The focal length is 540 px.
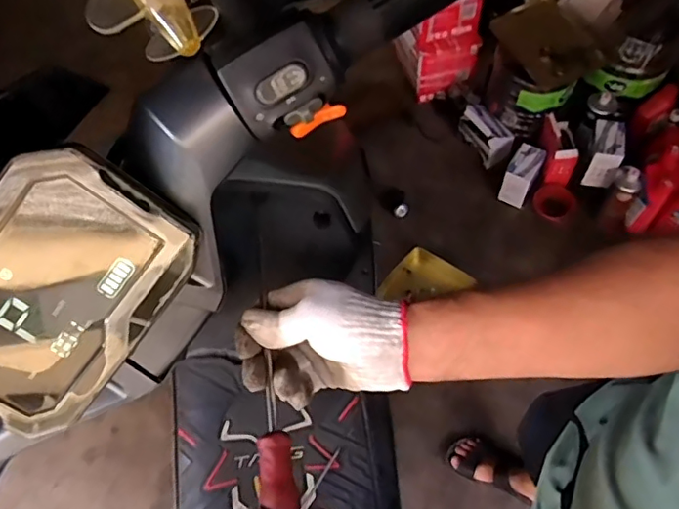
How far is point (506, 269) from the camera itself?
1701 millimetres

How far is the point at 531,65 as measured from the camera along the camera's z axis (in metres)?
1.643

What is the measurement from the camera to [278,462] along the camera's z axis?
1.169ft

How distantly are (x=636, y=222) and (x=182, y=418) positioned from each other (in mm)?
1411

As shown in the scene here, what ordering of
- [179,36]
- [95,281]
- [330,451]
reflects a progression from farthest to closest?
[330,451]
[95,281]
[179,36]

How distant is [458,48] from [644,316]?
67.70 inches

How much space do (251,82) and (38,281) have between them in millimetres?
173

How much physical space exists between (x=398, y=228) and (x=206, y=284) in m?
1.358

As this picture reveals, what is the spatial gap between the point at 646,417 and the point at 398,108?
5.421 feet

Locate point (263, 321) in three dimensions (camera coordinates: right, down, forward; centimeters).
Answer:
(-5.5, 4.9, 39.1)

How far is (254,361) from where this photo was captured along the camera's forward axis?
1.281 ft

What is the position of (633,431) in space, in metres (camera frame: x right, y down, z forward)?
(0.220, 0.133, 0.397)

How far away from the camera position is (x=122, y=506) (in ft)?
4.453

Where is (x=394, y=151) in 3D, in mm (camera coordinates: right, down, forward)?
(187, -347, 1863)

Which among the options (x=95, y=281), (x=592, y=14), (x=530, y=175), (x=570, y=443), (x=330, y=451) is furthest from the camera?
(x=592, y=14)

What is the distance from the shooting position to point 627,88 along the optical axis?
171.1cm

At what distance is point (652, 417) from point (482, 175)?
1614 millimetres

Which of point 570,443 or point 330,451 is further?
point 330,451

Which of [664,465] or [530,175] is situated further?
[530,175]

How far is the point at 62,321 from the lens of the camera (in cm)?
33.6

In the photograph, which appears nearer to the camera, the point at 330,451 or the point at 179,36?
the point at 179,36

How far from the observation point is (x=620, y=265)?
0.366 m

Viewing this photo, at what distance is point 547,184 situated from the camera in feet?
5.692
